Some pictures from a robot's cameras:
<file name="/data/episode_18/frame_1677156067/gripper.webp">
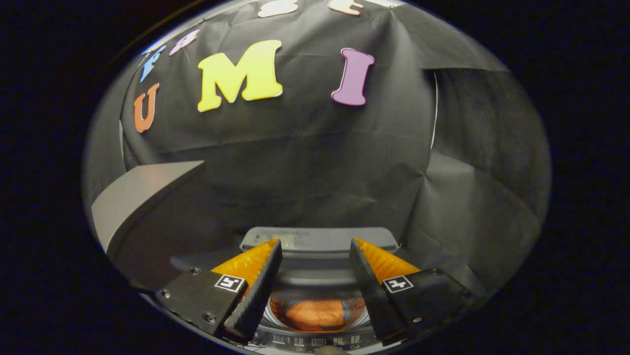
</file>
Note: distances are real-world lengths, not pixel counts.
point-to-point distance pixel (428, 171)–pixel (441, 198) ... 13.9cm
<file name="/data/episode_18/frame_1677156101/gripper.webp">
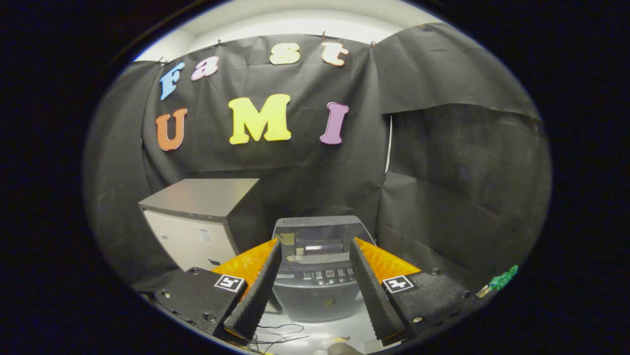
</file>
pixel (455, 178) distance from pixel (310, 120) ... 82.5cm
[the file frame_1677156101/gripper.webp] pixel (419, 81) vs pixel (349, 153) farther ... pixel (349, 153)
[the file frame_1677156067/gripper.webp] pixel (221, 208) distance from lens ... 73.6cm
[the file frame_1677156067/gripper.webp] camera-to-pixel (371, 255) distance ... 11.2cm
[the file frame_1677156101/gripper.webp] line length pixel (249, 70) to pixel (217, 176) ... 67.7cm
